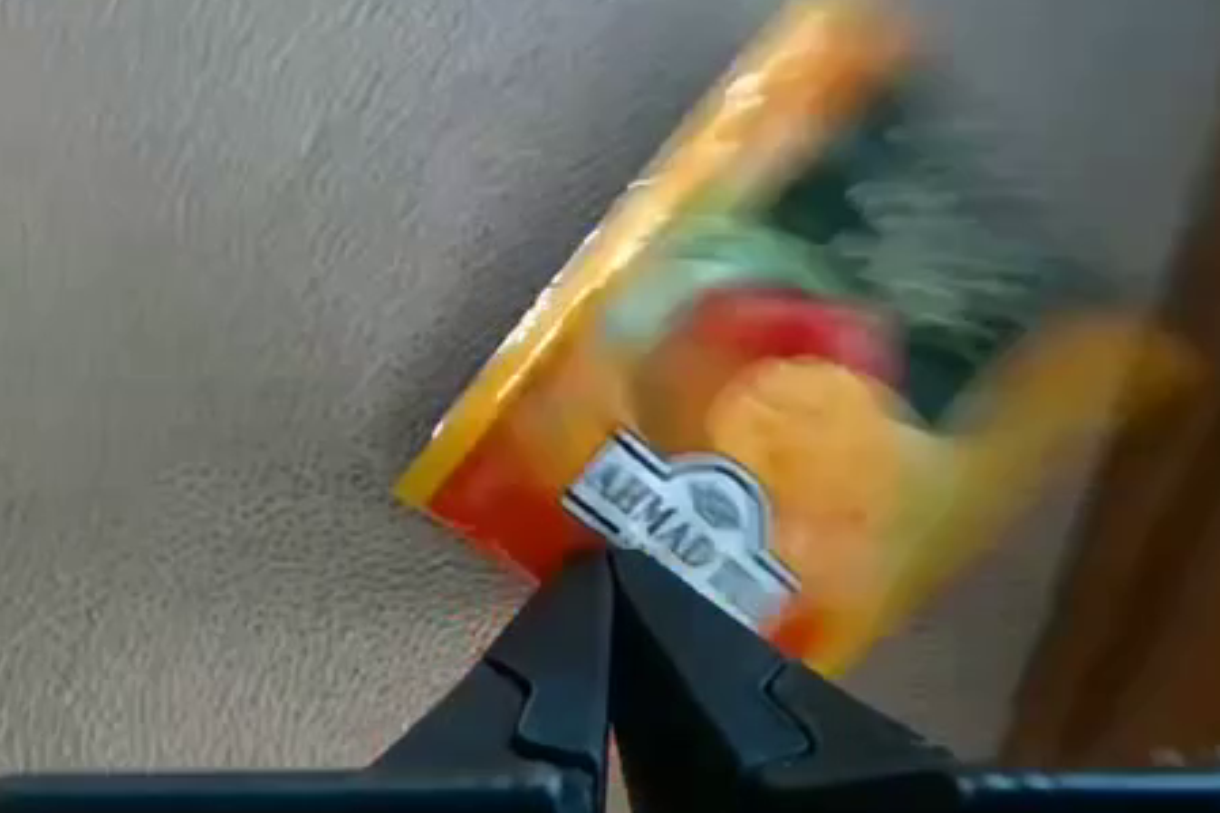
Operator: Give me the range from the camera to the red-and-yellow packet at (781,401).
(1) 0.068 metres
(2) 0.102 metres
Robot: (2) 0.102 metres
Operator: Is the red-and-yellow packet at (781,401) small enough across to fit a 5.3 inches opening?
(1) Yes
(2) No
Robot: (1) Yes
